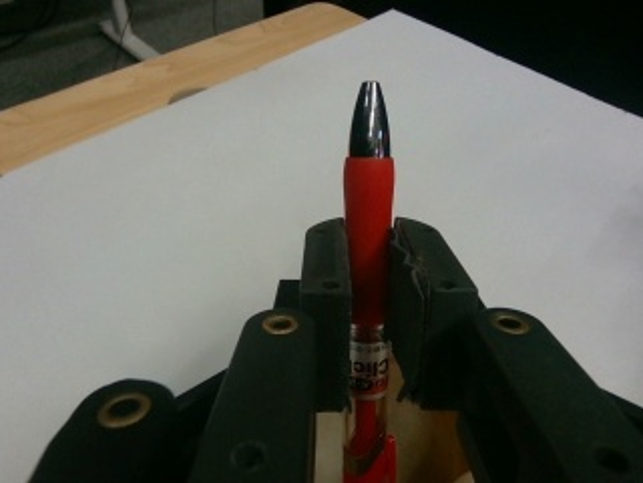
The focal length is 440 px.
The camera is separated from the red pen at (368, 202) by 0.093 meters.
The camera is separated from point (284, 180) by 0.279 meters.
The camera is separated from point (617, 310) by 0.235 meters.
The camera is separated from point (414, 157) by 0.307 meters.
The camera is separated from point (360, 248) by 0.093 meters.
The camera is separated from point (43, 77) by 1.465 meters.
